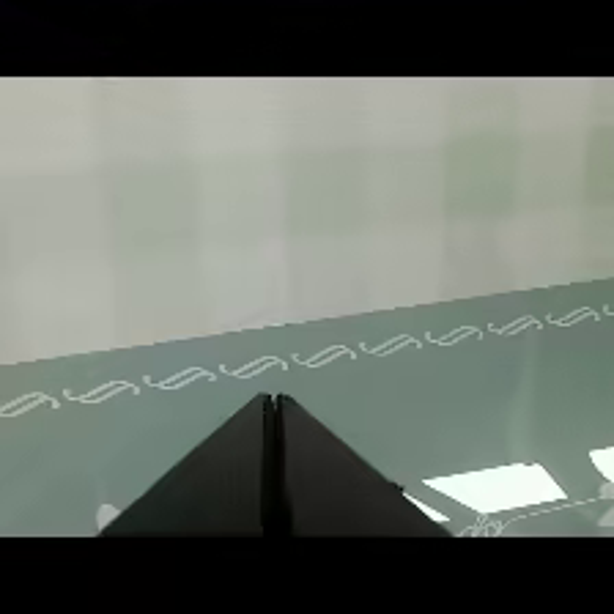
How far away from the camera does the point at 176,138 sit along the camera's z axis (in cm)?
27.8

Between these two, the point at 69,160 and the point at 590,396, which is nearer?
the point at 69,160

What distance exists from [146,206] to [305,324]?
0.09m

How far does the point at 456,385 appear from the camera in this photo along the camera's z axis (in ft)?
1.13

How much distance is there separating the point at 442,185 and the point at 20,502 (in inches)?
9.65

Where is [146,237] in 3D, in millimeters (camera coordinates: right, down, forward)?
(-60, -35, 285)

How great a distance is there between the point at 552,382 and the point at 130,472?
22.8 cm

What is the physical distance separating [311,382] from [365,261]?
6.4cm

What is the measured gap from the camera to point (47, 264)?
10.88 inches

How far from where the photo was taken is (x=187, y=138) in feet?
0.92

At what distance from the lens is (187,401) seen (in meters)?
0.31

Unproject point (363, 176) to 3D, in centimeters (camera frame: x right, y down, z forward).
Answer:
(3.6, -6.5, 30.4)

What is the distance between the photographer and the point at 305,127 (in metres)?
0.29

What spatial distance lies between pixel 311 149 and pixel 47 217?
0.12 metres

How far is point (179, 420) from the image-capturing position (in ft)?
1.01

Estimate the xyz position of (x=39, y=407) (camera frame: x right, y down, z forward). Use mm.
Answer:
(-108, 39, 289)

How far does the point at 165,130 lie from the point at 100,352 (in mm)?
100

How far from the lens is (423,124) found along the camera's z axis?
1.003 ft

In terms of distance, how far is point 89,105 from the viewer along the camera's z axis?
0.874ft

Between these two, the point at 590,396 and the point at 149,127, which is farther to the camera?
the point at 590,396
